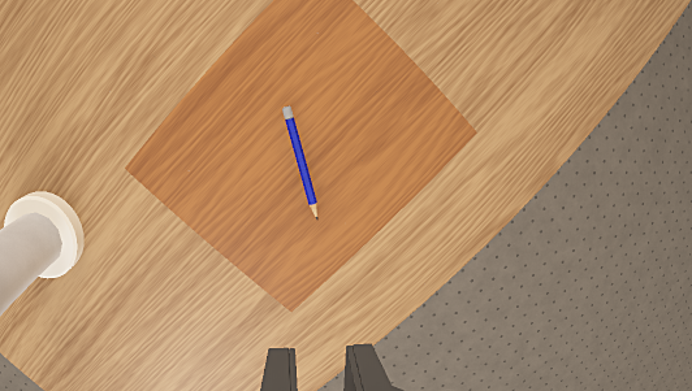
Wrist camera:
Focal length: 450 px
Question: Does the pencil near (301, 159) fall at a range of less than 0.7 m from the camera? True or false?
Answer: True

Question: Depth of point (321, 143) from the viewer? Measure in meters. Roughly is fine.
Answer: 0.40

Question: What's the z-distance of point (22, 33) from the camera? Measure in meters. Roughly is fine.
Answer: 0.33

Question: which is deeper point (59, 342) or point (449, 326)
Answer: point (449, 326)

